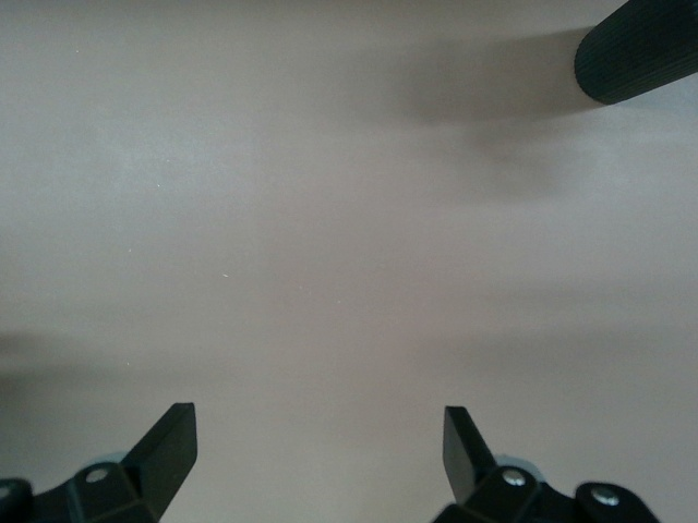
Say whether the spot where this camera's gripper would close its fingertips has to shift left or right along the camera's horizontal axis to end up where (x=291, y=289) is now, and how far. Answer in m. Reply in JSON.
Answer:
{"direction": "left", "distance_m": 0.069}

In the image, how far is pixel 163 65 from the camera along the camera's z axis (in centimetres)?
52.2

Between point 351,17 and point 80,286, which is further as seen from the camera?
point 80,286

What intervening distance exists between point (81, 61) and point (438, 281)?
1.746ft

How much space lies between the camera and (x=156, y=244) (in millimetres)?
556

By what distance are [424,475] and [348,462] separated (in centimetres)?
11.0

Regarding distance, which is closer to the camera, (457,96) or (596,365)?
(457,96)

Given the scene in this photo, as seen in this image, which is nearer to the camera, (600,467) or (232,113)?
(232,113)

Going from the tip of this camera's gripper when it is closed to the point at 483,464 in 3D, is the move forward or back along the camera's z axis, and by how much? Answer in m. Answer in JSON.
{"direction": "back", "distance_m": 0.050}

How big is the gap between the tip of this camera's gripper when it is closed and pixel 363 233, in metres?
0.40

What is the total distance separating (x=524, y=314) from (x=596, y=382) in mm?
141

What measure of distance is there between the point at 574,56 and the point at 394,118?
23.0 cm

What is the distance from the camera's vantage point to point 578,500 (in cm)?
9.7

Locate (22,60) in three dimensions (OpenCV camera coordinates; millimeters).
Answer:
(-413, -254, 525)

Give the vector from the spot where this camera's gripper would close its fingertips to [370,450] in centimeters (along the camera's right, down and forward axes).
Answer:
(3.7, 20.4, 42.8)

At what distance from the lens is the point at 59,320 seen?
575mm

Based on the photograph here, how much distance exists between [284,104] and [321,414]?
416 millimetres

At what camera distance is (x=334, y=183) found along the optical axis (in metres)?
0.54

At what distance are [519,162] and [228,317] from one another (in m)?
0.43

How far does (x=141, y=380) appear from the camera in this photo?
585 mm

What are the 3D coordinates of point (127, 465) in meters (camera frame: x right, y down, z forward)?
(-0.062, 0.056, 0.115)

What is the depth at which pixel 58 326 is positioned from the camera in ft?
1.89

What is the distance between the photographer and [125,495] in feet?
0.33

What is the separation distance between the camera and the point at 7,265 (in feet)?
1.85

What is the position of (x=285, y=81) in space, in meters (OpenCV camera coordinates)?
(-0.083, -0.226, 0.522)
